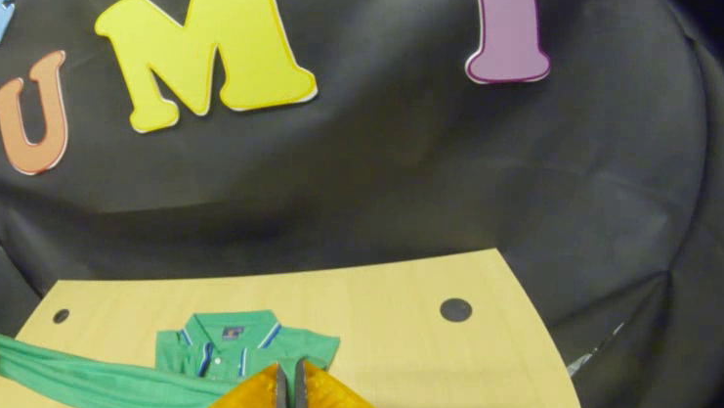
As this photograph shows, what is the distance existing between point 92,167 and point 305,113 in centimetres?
45.6

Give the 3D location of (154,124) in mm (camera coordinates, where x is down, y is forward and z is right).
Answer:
(-163, 428, -338)

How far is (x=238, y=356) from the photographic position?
389 mm

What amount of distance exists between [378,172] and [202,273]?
457mm

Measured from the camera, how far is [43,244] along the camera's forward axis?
542 mm

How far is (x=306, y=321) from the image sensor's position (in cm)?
47.0

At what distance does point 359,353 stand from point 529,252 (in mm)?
406

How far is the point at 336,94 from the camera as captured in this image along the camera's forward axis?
420 millimetres

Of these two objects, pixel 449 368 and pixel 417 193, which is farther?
pixel 417 193

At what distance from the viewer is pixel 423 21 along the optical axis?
354 millimetres

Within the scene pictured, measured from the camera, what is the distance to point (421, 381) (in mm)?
358

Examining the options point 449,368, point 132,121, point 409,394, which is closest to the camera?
point 409,394

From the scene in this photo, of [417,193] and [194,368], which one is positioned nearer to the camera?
[194,368]

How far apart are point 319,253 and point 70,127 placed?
1.966ft

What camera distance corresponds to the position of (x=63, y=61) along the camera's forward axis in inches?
13.02

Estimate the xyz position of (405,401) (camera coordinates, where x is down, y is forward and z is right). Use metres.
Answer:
(0.284, 0.329, 0.074)

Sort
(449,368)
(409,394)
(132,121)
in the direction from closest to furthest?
(409,394) → (449,368) → (132,121)

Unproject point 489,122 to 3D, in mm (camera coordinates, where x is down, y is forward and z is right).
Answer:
(-145, 452, 207)

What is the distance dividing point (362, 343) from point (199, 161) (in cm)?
42.6

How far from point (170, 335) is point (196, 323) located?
56 millimetres

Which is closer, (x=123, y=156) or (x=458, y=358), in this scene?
(x=458, y=358)

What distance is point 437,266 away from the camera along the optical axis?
1.911 ft

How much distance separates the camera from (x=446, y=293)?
51.5 cm
